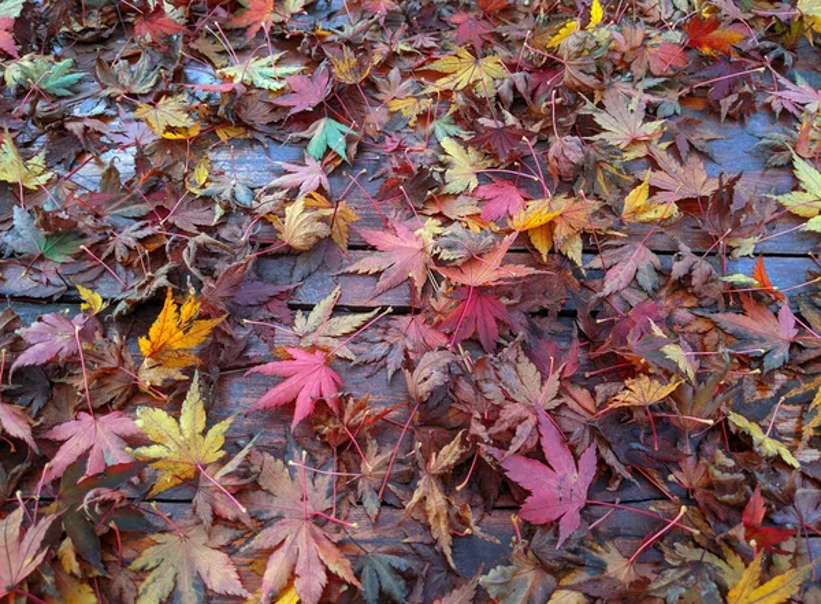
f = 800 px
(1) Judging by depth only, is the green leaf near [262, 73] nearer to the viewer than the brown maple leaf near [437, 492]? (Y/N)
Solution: N.
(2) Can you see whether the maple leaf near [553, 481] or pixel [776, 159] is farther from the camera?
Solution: Pixel [776, 159].
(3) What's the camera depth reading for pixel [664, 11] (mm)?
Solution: Approx. 721mm.
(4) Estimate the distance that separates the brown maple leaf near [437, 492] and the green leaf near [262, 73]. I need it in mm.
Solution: Approx. 380mm.
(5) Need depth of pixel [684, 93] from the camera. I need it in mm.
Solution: Approx. 662mm.
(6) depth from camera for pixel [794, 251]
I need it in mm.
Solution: Approx. 576mm.
